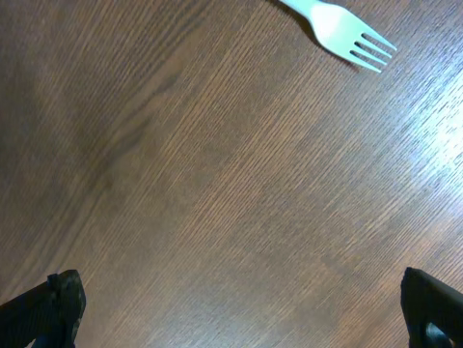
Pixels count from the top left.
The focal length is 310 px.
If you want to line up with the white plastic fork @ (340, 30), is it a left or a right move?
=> Right!
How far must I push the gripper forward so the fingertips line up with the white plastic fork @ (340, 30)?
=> About 15.2 cm, forward only.
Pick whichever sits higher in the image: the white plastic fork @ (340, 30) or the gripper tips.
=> The white plastic fork @ (340, 30) is higher in the image.
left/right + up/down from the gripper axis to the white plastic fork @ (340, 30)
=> You'd move 6.9 cm right and 7.1 cm up.
